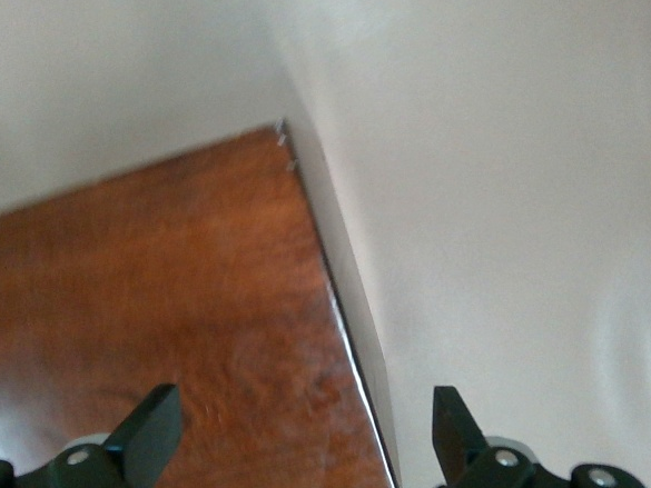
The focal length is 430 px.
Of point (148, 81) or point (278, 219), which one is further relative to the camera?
point (148, 81)

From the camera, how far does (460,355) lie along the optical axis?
1.571 ft

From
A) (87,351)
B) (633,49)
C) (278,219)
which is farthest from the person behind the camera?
(633,49)

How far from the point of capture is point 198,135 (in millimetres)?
450

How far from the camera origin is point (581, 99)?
41.8 cm

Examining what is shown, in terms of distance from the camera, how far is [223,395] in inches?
10.64

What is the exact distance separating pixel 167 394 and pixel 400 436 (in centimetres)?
42.6

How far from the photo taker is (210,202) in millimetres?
246

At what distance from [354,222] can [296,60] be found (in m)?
0.173

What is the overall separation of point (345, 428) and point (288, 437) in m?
0.037

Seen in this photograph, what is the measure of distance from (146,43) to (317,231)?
32.4 cm

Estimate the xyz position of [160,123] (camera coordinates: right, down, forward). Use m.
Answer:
(-0.171, -0.125, 0.450)

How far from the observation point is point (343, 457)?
27.5 cm

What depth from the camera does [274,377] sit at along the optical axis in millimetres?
266

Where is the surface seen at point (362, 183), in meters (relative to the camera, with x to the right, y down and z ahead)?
(0.038, -0.062, 0.448)

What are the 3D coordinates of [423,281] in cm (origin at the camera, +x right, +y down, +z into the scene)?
(10.6, 4.1, 46.5)

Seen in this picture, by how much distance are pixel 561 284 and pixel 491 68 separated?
237 mm

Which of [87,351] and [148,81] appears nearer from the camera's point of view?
[87,351]

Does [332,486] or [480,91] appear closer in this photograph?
[332,486]

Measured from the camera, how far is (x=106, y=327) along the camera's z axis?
266 mm

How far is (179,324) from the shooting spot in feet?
0.860

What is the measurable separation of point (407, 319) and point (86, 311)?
1.048 feet

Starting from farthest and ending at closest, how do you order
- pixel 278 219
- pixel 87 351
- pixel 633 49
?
pixel 633 49
pixel 87 351
pixel 278 219
